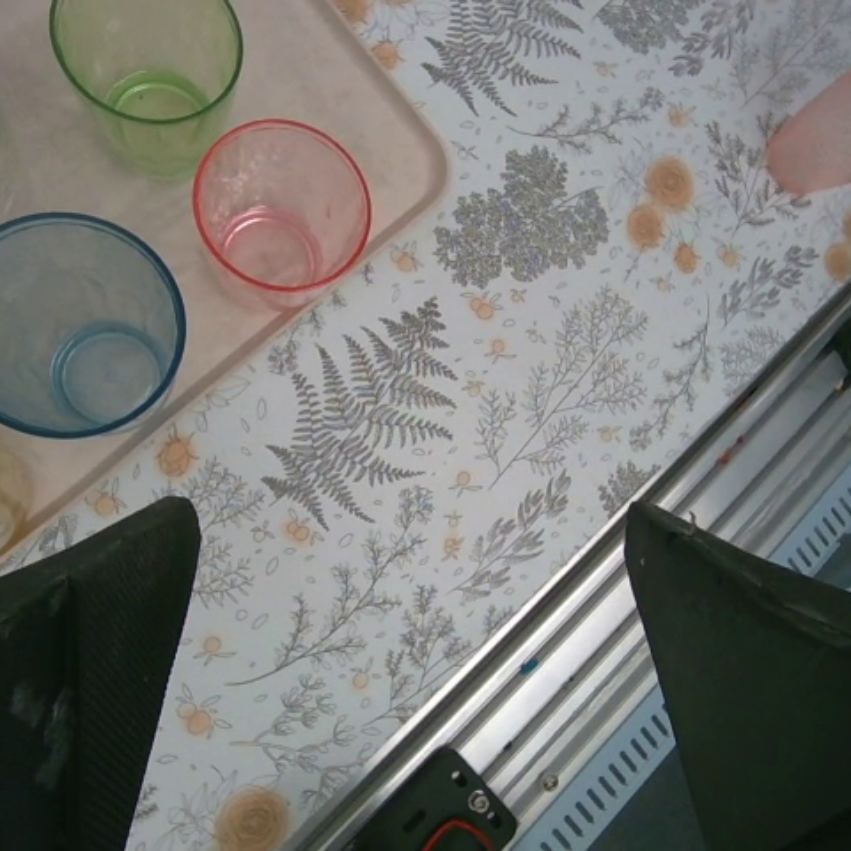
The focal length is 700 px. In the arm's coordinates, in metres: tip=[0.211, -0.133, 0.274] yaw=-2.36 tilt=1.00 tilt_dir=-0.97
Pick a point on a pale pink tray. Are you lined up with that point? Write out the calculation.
Pale pink tray: at (383, 151)
Spot straight below the gripper: (291, 504)
Gap right in the picture ~ 0.052 m
Gap up in the picture ~ 0.222 m
Picture right, in the arm's axes = (cos(yaw), sin(yaw)) = (cos(-2.36), sin(-2.36)) = (-0.710, -0.704)
Picture up, in the arm's axes = (-sin(yaw), cos(yaw)) = (0.704, -0.710)
Move = gap right * picture right + gap up * picture up = 0.052 * (-0.710, -0.704) + 0.222 * (0.704, -0.710) = (0.119, -0.194) m
Target = tip + move = (0.211, -0.133) + (0.119, -0.194) = (0.330, -0.327) m
Distance to move = sqrt(0.119**2 + (-0.194)**2) = 0.228 m
Lined up (within 0.02 m)? 0.228 >= 0.02, so no
